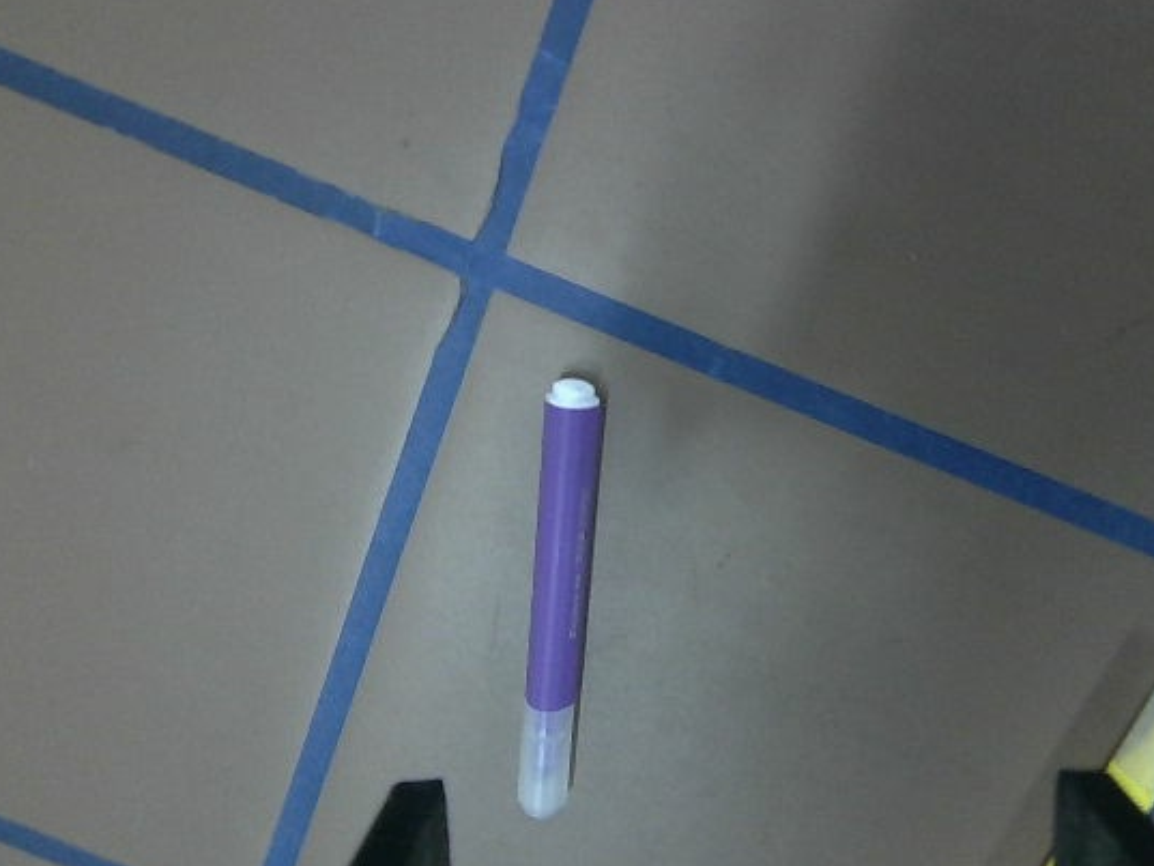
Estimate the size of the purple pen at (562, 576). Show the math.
Physical size ≈ 13.6 cm
Opposite edges: (546, 818), (576, 378)
Apparent size = sqrt((576 - 546)^2 + (818 - 378)^2) = 441 px
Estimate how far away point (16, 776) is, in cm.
32.7
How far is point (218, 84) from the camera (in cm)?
27.2
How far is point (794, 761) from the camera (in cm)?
30.7
